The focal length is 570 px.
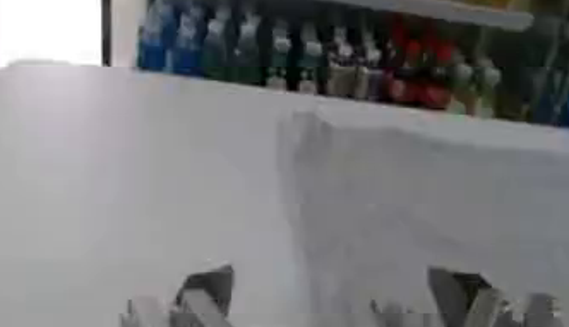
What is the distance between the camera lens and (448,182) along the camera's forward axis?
425 mm

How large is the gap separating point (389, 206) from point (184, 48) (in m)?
0.962

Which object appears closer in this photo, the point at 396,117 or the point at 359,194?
the point at 359,194

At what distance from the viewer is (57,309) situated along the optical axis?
274 mm

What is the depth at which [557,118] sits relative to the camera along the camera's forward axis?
1.253 m

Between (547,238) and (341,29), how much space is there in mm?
1076

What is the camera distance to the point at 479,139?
49.6cm

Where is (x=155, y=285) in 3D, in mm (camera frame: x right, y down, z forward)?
(-66, 62, 296)

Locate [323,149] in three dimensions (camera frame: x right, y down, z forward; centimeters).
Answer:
(3.0, -1.1, 44.0)

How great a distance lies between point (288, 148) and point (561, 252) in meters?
0.204

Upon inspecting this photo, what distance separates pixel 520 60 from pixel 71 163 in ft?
3.859

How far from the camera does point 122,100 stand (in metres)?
0.463

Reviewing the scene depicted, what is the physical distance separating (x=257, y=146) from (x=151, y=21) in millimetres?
963

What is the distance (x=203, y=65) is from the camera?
50.73 inches

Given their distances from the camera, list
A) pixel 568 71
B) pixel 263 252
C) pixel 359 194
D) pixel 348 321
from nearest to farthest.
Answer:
pixel 348 321
pixel 263 252
pixel 359 194
pixel 568 71

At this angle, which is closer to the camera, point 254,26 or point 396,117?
point 396,117

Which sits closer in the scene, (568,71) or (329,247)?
(329,247)

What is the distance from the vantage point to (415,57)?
128.1 cm

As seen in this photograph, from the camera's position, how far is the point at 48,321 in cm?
26.7

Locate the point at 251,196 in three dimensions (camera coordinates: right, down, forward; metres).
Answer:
(-0.022, 0.021, 0.374)

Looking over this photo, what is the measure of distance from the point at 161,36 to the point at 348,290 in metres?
1.081

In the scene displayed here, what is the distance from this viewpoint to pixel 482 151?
477 mm

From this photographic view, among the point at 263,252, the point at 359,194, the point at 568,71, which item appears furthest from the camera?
the point at 568,71
